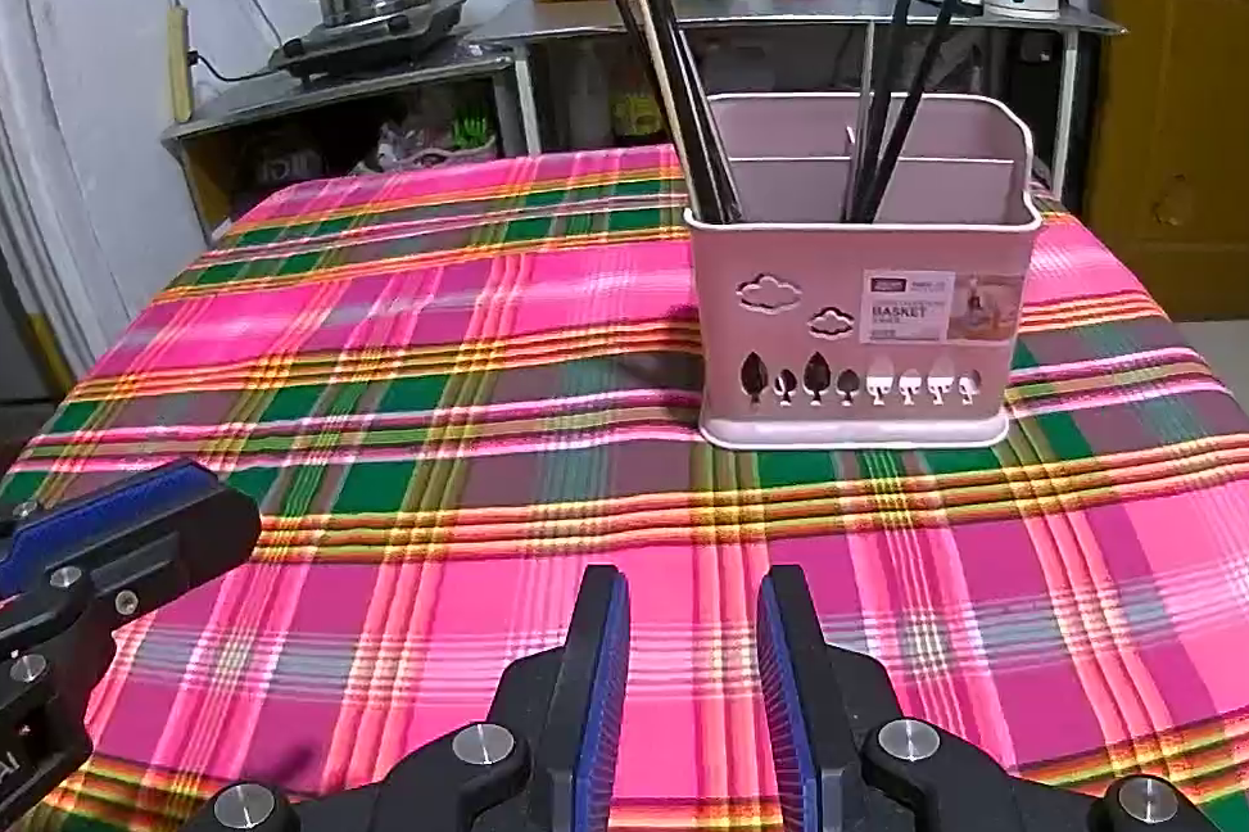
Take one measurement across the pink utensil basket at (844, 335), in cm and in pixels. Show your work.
True size ≈ 14.1 cm
Opposite edges: (693, 270), (1027, 270)
Size in pixels = 1027 − 693 = 334 px
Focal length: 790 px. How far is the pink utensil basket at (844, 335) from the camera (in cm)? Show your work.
Distance from the camera = focal length × true size / size in pixels = 790 × 14.1 / 334 = 33.4 cm
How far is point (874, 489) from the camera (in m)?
0.338
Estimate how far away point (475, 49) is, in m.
1.297
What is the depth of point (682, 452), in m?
0.368
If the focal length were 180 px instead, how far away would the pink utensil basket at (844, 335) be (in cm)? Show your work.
Distance from the camera = focal length × true size / size in pixels = 180 × 14.1 / 334 = 7.6 cm
